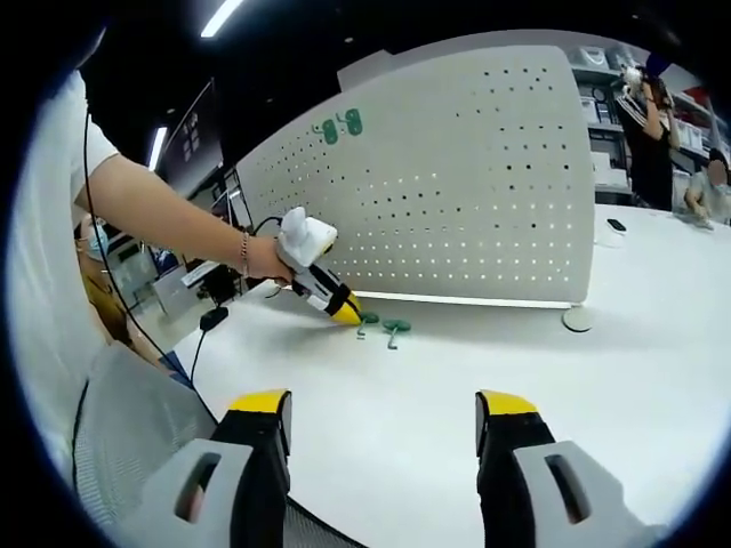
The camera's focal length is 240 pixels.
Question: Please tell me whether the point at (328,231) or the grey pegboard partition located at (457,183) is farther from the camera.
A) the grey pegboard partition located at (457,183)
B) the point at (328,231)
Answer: B

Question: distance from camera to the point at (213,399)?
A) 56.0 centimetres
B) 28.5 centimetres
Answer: B

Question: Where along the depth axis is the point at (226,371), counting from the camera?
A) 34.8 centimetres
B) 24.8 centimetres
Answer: A

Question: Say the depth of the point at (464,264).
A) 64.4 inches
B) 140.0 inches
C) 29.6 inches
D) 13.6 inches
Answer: D

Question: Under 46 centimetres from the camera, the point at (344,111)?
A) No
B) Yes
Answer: B

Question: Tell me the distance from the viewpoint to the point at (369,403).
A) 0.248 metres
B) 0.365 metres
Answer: A

